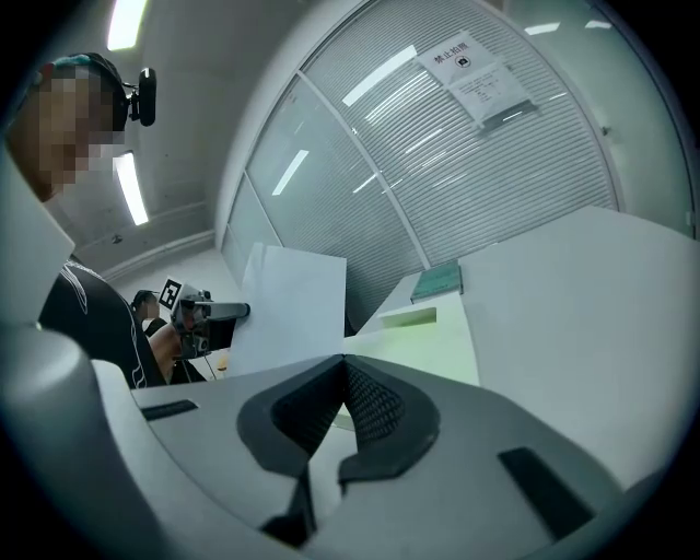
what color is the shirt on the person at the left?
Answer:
black with white lines
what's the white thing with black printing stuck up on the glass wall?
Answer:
it's a paper notice with a camera symbol on it.
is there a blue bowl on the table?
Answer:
no, there's no blue bowl on the table.
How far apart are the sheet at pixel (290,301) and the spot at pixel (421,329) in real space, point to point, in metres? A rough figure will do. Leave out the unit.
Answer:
0.33
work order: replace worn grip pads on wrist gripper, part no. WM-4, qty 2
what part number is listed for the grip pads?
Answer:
the part number listed is WM-4.
